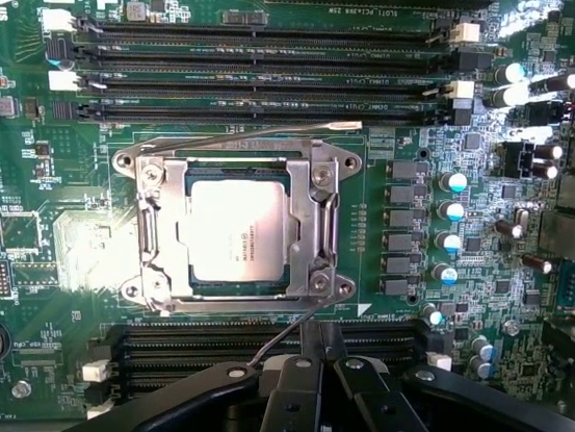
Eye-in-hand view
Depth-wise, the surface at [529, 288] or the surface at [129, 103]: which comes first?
The surface at [129, 103].
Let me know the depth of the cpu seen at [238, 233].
16.7 centimeters.
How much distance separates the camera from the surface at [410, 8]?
16.5 centimeters.
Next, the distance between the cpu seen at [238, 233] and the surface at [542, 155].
13.1 centimeters.
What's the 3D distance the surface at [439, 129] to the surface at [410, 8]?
5.0 centimeters.
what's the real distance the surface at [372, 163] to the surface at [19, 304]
16.4 centimeters.
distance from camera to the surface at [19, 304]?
17.4 centimeters.
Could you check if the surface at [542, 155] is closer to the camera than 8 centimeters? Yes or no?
No.
